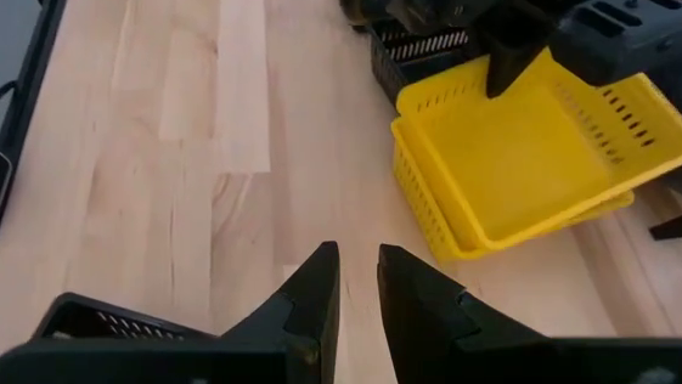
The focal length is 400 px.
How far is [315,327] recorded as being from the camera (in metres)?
0.062

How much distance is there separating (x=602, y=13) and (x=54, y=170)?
366 millimetres

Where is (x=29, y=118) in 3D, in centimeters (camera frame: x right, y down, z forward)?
(-26.0, -6.1, 31.6)

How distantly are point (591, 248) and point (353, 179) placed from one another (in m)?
0.206

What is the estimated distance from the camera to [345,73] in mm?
388

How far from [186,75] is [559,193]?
0.347 metres

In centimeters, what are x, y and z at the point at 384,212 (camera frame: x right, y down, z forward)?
(3.5, 1.6, 32.3)

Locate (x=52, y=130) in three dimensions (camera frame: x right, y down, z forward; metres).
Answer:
(-0.238, -0.051, 0.314)

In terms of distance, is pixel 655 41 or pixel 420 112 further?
pixel 420 112

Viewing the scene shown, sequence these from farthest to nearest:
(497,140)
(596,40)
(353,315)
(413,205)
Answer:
(497,140), (413,205), (353,315), (596,40)

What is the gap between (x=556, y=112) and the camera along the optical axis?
0.340 m

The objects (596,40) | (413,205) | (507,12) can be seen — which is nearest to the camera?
(596,40)

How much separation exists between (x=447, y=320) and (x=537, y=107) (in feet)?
1.100

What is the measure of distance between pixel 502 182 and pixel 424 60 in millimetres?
152

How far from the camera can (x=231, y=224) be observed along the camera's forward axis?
29.9 cm

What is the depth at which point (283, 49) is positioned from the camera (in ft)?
1.287

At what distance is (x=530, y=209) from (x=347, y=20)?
26.2cm

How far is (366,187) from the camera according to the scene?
0.331 m

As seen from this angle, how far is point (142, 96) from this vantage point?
0.342 meters

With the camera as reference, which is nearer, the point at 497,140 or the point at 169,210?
the point at 169,210

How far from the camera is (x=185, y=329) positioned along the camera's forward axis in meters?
0.221

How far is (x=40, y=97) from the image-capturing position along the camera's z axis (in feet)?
1.073

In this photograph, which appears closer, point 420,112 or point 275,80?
point 420,112
